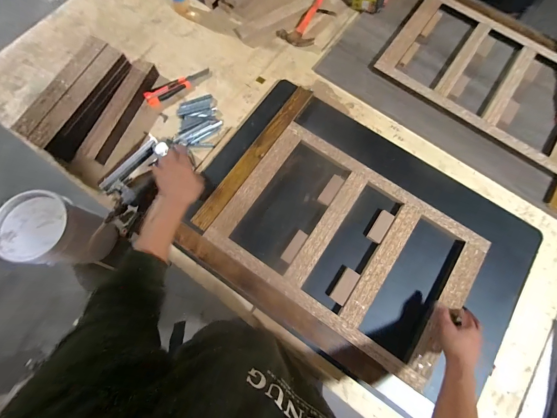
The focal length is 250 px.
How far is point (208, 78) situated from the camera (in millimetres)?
740

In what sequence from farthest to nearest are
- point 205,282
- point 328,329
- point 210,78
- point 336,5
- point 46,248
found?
point 46,248 > point 336,5 > point 210,78 > point 205,282 > point 328,329

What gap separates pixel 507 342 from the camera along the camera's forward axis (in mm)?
586

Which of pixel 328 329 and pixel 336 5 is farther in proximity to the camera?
pixel 336 5

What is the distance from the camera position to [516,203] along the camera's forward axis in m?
0.663

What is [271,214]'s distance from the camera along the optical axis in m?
0.612

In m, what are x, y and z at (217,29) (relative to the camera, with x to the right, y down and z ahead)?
(-0.197, -0.578, 0.816)

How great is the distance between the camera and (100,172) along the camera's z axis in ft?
2.134

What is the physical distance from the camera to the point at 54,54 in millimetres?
764

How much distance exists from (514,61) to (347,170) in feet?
2.093

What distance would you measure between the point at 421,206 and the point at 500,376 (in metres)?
0.416

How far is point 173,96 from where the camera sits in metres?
0.713

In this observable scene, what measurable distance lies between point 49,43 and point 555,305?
5.041 feet

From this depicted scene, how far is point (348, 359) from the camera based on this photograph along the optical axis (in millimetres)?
534

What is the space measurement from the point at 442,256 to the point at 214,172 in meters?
0.604

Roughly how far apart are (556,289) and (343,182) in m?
0.573

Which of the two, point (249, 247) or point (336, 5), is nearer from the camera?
point (249, 247)

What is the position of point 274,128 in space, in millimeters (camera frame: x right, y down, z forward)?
(-11, -212, 668)

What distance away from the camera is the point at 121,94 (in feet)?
2.203

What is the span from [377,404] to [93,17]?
1.308 meters

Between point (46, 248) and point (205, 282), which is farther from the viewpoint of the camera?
point (46, 248)

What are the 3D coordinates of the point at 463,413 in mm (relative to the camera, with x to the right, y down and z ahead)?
(284, 314, 389)

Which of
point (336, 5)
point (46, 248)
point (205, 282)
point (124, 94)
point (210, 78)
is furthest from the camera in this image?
point (46, 248)
